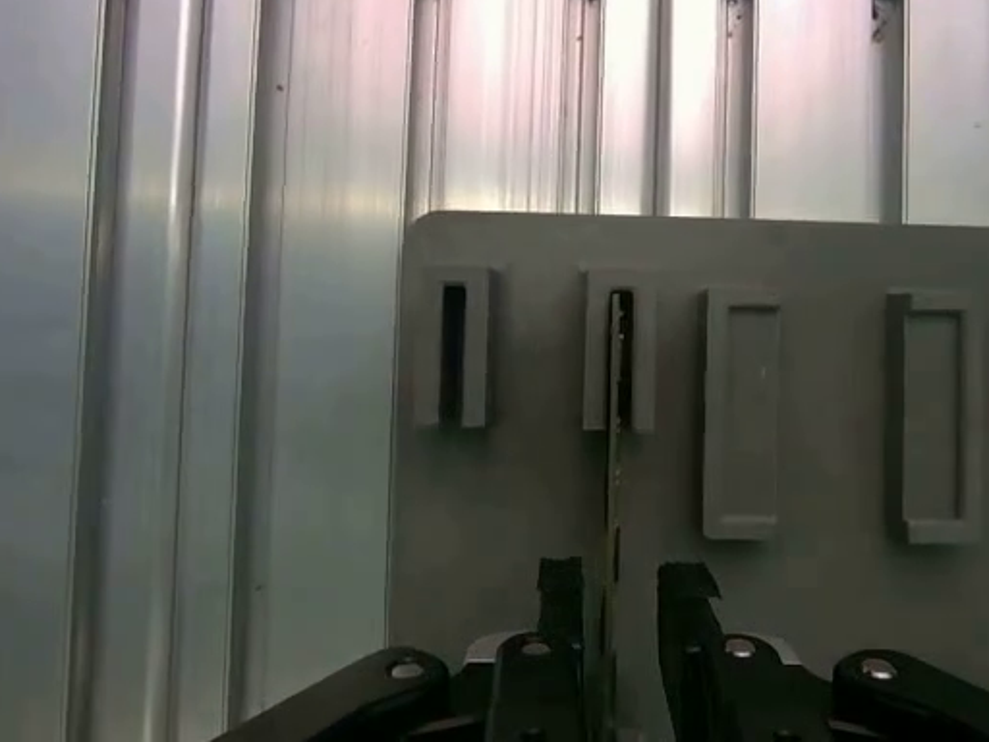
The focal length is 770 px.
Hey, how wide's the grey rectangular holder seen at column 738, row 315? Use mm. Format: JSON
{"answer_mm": 18}
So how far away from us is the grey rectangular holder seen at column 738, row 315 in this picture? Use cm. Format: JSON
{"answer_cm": 17.9}
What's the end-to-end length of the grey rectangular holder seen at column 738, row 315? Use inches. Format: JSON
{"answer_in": 2.2}
